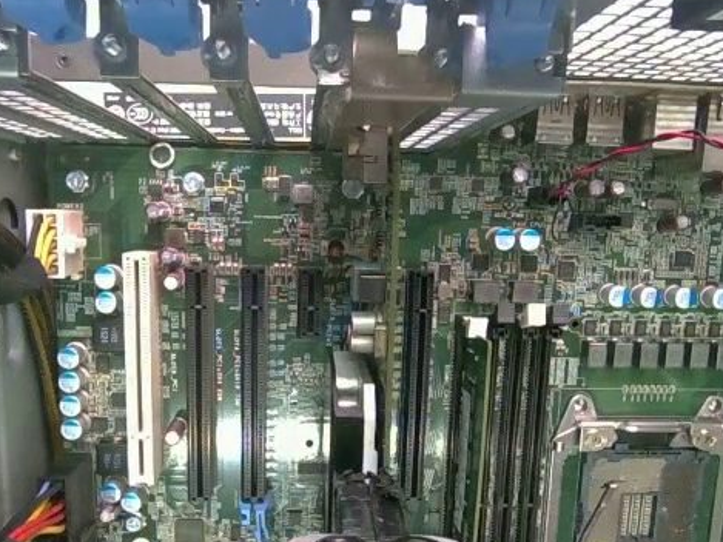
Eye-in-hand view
Give the pixel coordinates of the empty processor socket. If something is missing from the image, reply 'unknown'.
x=637, y=496

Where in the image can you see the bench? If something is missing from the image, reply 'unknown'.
unknown

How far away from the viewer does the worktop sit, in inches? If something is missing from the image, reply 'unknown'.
unknown

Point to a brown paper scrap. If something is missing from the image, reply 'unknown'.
unknown

